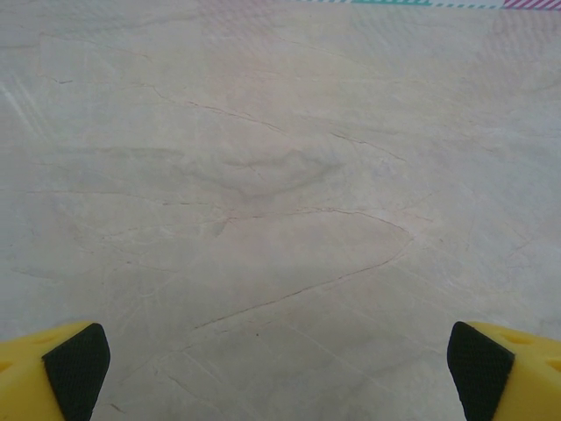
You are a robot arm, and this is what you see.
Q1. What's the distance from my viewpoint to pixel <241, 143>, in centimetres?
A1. 22.2 centimetres

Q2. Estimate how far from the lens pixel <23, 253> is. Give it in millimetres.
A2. 167 millimetres

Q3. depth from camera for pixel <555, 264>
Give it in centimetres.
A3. 17.8 centimetres

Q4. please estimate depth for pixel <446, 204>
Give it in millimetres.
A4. 199 millimetres

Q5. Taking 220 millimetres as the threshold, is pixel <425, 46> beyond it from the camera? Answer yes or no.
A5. Yes

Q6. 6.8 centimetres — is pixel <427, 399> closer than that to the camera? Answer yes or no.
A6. No

